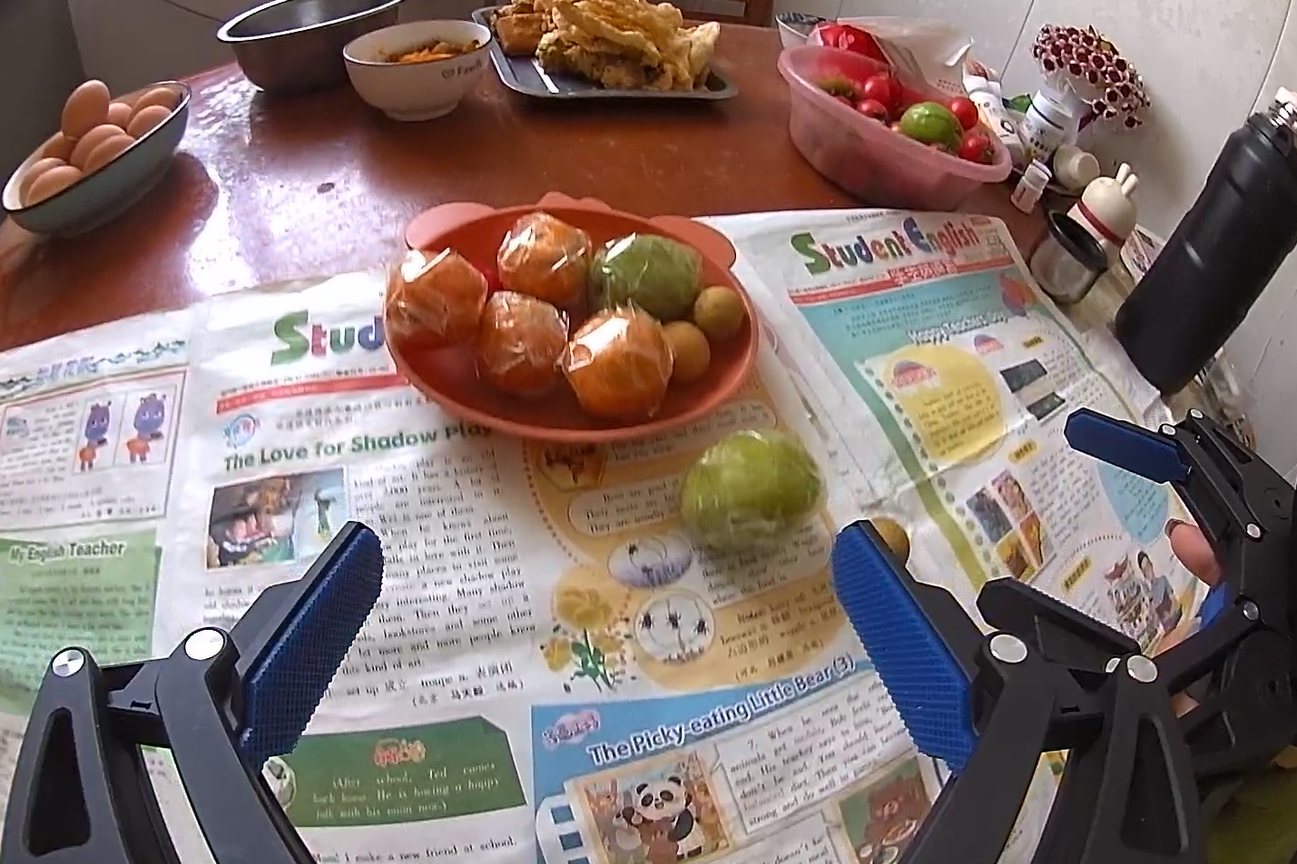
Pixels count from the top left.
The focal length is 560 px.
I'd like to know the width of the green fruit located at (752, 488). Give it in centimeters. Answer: Approximately 5 cm.
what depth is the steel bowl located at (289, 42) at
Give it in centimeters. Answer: Approximately 34 cm.
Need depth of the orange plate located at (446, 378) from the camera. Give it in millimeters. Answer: Approximately 212 mm.
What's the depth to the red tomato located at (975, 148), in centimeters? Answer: Approximately 35 cm.
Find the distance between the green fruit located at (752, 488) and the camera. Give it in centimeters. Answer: Approximately 17 cm.
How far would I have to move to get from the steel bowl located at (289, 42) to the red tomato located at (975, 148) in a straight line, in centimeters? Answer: Approximately 56 cm.
